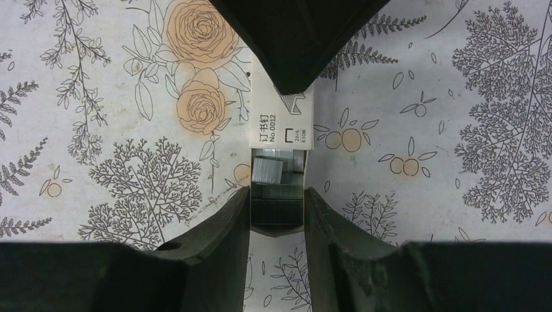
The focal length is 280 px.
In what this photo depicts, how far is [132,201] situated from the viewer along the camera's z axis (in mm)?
151

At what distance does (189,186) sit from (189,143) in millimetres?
23

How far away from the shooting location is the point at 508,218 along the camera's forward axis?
159 mm

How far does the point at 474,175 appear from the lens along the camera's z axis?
15.7cm

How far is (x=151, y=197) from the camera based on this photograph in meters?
0.152

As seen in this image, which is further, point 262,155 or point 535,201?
point 535,201

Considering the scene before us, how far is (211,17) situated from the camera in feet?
0.487

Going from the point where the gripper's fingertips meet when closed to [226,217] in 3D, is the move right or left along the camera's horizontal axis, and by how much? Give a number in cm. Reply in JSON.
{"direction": "left", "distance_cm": 1.8}

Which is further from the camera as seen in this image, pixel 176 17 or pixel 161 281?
pixel 176 17

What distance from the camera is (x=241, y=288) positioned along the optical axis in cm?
9.8

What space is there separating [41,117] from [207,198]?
9.8 centimetres

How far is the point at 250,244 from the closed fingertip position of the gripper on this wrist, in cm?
3.2

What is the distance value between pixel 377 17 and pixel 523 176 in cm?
12.2

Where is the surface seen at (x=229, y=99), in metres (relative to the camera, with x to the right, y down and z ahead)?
(-0.026, -0.032, 0.151)

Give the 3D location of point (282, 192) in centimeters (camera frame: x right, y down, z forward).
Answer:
(0.2, 1.6, 13.9)

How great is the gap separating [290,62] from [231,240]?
2.79 inches

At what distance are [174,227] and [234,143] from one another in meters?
0.056

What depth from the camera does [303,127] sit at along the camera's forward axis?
0.136 metres

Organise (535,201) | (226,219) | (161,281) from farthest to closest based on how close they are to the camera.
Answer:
(535,201) > (226,219) > (161,281)

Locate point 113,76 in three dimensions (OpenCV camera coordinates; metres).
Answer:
(-0.088, -0.044, 0.148)

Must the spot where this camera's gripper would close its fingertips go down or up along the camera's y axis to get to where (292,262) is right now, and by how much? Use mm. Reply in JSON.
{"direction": "down", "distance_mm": 39}

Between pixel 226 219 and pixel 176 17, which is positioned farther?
pixel 176 17

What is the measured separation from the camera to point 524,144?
0.157 meters

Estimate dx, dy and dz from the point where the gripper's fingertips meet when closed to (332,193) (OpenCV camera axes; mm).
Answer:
(30, 0, 5)

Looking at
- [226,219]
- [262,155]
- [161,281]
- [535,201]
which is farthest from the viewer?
[535,201]

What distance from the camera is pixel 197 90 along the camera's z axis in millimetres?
150

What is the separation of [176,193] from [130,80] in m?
0.065
